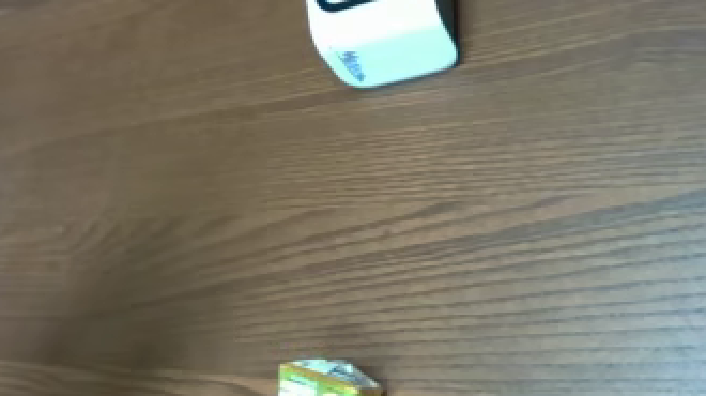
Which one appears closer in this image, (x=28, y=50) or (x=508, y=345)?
(x=508, y=345)

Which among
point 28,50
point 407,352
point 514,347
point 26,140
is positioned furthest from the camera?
point 28,50

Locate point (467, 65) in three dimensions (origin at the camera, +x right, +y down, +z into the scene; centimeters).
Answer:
(7.9, -9.0, 47.5)

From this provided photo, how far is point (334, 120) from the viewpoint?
1.696 feet

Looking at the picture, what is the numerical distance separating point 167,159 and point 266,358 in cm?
20.6

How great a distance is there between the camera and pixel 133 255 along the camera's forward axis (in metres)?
0.575

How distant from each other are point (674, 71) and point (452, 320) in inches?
7.75

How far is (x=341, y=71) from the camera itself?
491mm

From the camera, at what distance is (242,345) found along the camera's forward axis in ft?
1.606

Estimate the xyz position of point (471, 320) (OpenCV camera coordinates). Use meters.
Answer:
(0.072, 0.074, 0.411)

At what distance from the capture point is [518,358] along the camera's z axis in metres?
0.388

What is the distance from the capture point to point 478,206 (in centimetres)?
43.4

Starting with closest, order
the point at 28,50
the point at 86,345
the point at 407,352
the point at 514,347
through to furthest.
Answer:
1. the point at 514,347
2. the point at 407,352
3. the point at 86,345
4. the point at 28,50

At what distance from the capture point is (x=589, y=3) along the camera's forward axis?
443 millimetres

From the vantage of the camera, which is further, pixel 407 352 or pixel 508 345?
pixel 407 352

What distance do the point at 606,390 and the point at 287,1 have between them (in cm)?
39.5

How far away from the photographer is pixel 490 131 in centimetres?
44.8

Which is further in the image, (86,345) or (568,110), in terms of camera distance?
(86,345)

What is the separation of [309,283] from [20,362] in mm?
294

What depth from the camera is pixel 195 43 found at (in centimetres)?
62.5

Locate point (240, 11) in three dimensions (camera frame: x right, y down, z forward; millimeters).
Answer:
(-94, -157, 609)

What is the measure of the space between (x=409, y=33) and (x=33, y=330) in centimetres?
41.2

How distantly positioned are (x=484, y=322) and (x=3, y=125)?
1.849 ft
